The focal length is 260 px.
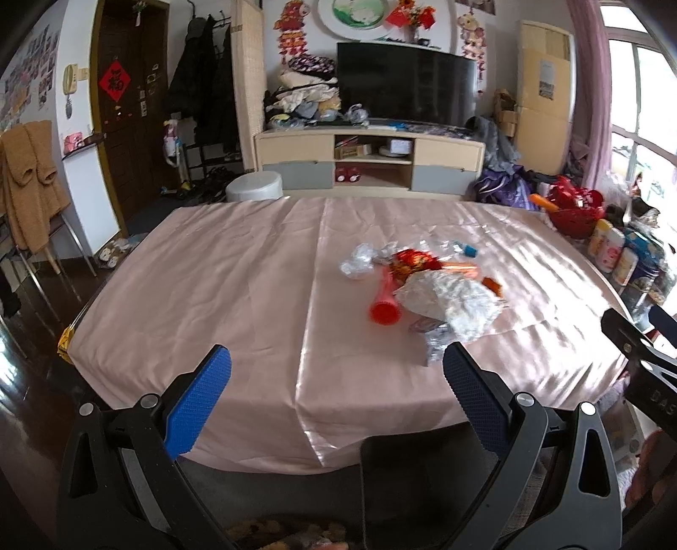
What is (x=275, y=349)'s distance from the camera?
0.276 metres

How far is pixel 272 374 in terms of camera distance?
0.249 meters

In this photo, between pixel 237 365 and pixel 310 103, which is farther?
pixel 310 103

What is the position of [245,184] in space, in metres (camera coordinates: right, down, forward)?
(-0.502, -0.472, 1.280)

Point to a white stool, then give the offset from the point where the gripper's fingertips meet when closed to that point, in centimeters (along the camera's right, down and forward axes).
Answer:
[254, 188], offset (-42.1, -45.1, 107.8)

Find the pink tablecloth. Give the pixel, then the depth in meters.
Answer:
(236,271), 0.390 meters

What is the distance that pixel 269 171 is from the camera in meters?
1.448

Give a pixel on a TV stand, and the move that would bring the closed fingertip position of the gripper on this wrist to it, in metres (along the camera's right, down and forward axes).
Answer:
[368, 157], offset (0.194, -0.782, 1.440)

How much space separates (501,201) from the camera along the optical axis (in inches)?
55.63

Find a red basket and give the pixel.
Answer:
(571, 215)

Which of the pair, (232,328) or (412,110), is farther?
(412,110)

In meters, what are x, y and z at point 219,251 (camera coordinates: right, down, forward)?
(-0.218, -0.038, 0.441)

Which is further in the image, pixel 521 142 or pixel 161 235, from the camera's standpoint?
pixel 521 142

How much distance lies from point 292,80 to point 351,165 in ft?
2.521

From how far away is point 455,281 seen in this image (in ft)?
0.940

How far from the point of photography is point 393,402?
22.6 cm

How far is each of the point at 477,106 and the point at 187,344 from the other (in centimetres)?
237.6

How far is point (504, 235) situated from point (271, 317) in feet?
1.661

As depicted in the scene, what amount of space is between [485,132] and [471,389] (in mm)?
2026

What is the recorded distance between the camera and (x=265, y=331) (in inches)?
11.66

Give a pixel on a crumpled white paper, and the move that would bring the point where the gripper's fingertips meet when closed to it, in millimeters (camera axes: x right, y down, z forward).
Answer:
(452, 303), offset (123, -2, 131)

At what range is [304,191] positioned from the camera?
163.4 centimetres
